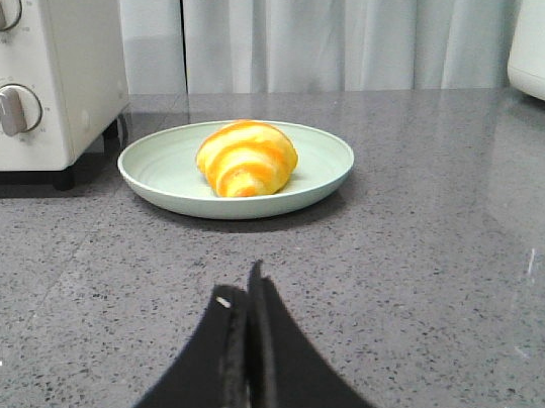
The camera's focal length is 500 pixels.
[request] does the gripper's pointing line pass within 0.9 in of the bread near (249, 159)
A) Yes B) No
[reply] B) No
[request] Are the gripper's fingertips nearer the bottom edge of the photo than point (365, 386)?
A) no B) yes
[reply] A) no
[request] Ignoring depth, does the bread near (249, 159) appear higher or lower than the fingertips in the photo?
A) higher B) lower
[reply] A) higher
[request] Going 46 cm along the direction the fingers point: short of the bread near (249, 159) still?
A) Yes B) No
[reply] B) No
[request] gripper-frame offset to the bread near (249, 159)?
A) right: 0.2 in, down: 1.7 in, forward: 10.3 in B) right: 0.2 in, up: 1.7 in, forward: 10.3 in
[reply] A) right: 0.2 in, down: 1.7 in, forward: 10.3 in
